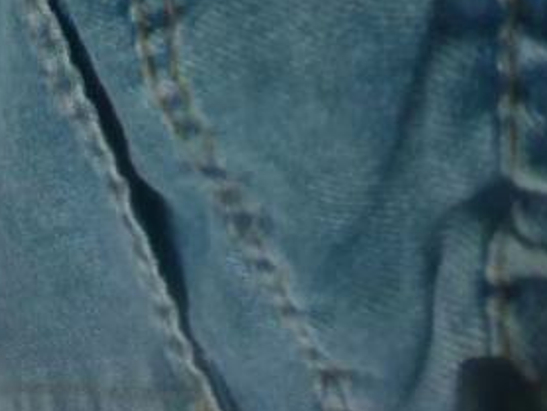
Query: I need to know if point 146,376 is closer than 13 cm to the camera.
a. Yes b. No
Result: b. No
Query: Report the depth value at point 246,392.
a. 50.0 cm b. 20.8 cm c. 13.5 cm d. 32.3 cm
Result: b. 20.8 cm
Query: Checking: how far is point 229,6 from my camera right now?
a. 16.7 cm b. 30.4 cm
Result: a. 16.7 cm
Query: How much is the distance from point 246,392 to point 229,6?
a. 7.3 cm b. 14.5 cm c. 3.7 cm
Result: a. 7.3 cm
